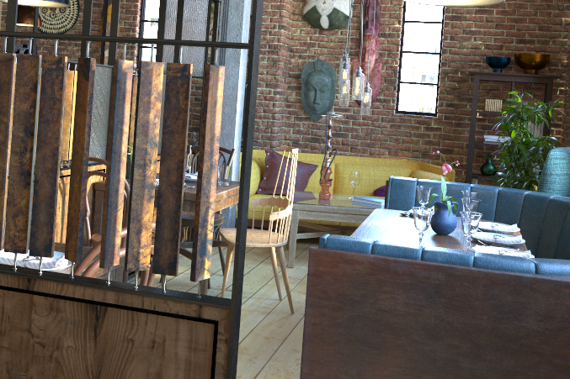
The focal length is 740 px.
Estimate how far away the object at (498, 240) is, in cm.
370.7
